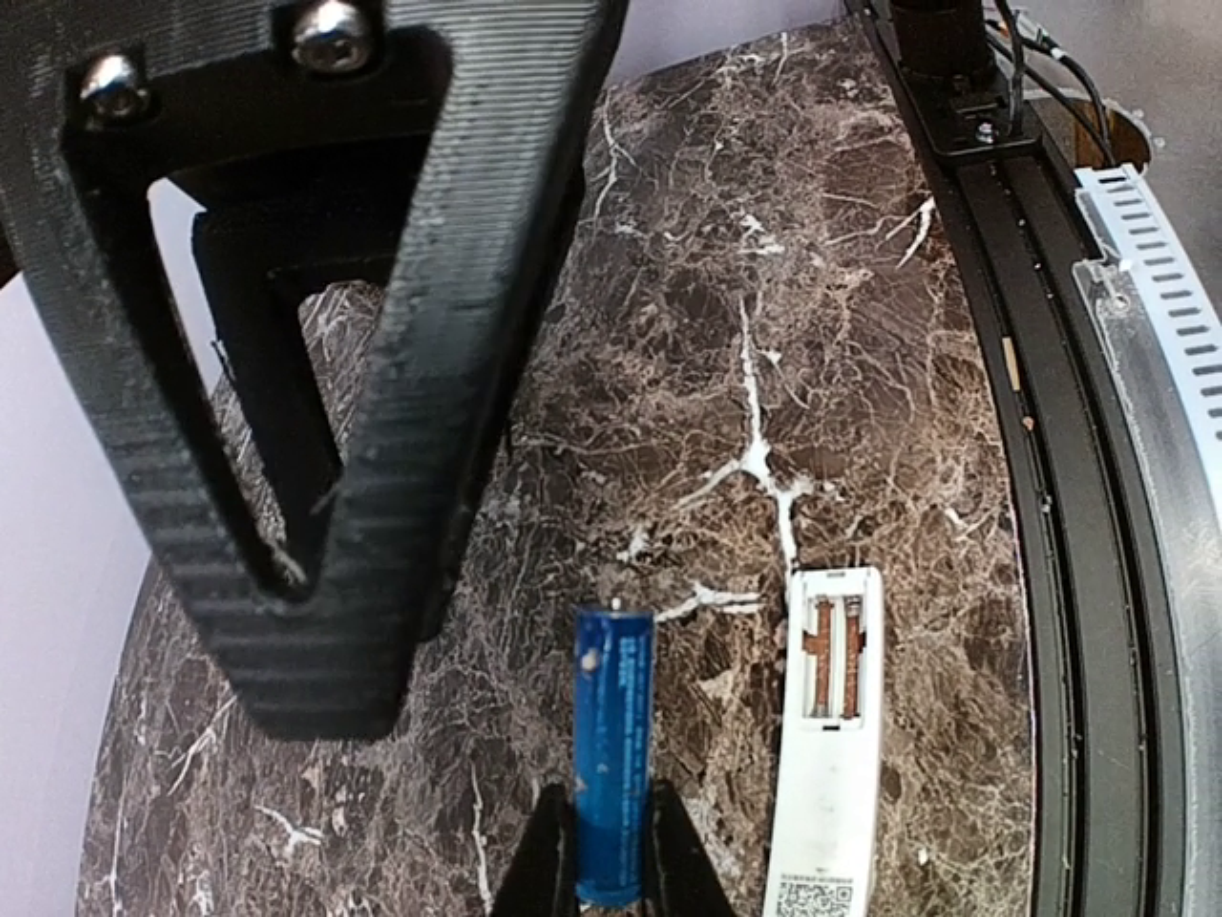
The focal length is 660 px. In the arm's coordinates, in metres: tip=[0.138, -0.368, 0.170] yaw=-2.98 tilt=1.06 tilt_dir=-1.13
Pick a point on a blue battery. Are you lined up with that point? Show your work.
Blue battery: pixel (613, 698)
Where the gripper would land if lowered straight down: (611, 808)
Gap right in the image ≈ 0.012 m
Gap up in the image ≈ 0.012 m
Image right, in the arm's axes = (cos(yaw), sin(yaw)) = (cos(-2.98), sin(-2.98)) = (-0.987, -0.161)
Image up, in the arm's axes = (-sin(yaw), cos(yaw)) = (0.161, -0.987)
Move = gap right × image right + gap up × image up = 0.012 × (-0.987, -0.161) + 0.012 × (0.161, -0.987) = (-0.010, -0.014) m
Target = tip + move = (0.138, -0.368) + (-0.010, -0.014) = (0.128, -0.382) m
Distance to move = √((-0.010)² + (-0.014)²) = 0.017 m
Lined up (within 0.02 m)? 0.017 < 0.02, so yes
